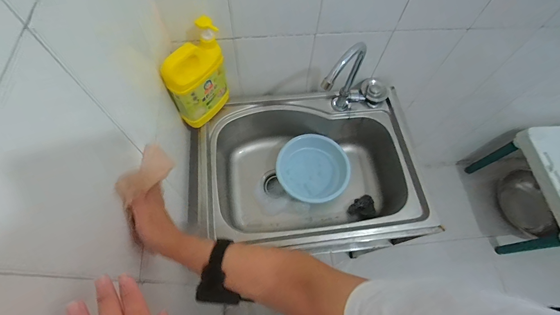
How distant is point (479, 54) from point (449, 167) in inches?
29.84

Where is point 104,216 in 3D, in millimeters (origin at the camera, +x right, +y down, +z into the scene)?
(-220, 73, 343)

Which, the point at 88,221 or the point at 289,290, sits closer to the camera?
the point at 88,221

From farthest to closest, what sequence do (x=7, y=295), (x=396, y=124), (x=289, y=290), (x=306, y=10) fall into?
(x=396, y=124) > (x=306, y=10) > (x=289, y=290) > (x=7, y=295)

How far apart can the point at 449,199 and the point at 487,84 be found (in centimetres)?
66.5

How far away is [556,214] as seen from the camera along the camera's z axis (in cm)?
107.5

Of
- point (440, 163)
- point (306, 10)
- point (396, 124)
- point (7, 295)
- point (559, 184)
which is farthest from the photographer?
point (440, 163)

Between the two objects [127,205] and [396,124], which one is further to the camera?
[396,124]

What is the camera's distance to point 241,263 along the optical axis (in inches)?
15.01

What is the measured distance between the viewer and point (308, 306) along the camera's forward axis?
0.35m

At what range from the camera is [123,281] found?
0.920ft

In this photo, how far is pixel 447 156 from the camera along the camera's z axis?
155.4 centimetres

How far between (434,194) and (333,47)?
1210 mm

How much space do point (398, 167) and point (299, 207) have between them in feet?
1.03

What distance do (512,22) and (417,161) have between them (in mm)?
850

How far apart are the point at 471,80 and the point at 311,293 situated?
47.94 inches

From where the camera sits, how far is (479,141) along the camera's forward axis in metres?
1.38

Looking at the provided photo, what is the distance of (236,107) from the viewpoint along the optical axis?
0.81 meters

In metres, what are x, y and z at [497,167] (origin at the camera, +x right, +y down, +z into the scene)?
(1.142, 0.053, 1.441)

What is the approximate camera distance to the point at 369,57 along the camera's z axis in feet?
2.57

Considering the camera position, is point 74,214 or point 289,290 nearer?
point 74,214

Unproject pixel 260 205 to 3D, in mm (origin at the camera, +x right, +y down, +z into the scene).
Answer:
(-62, 151, 861)

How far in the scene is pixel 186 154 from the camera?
0.78 metres
